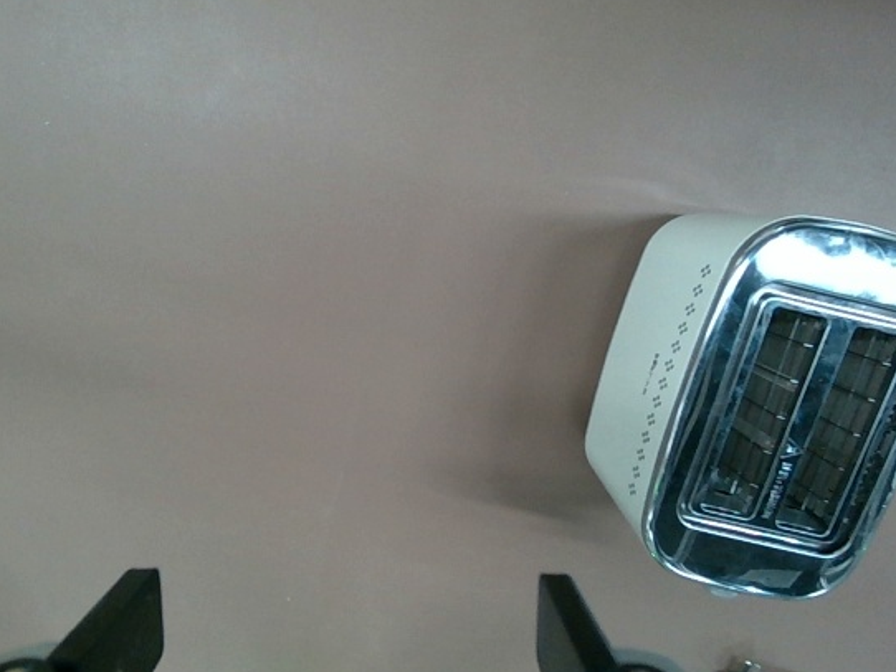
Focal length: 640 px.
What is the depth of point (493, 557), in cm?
62.4
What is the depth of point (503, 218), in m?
0.55
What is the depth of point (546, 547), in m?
0.62
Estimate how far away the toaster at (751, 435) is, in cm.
41.2
